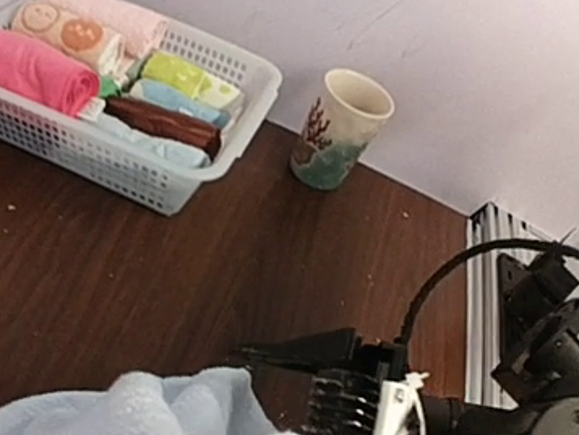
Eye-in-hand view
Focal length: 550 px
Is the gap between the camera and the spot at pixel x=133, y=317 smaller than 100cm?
Yes
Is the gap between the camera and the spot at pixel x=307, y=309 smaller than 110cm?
Yes
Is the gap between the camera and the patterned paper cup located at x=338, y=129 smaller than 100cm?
Yes
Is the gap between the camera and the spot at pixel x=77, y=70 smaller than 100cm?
Yes
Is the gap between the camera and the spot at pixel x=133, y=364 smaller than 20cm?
No
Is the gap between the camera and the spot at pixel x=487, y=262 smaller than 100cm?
Yes
